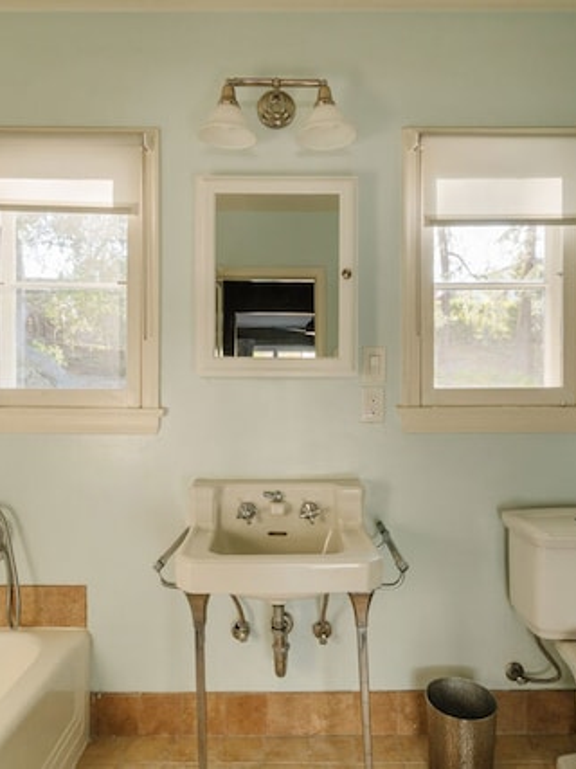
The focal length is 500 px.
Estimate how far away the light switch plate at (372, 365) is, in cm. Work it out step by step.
Opposite edges: (374, 346), (374, 385)
Actual size ≈ 12.5 cm
Size in the image = 385 − 346 = 39 px
Distance = focal length × actual size / size in the image = 500 × 12.5 / 39 = 160.3 cm
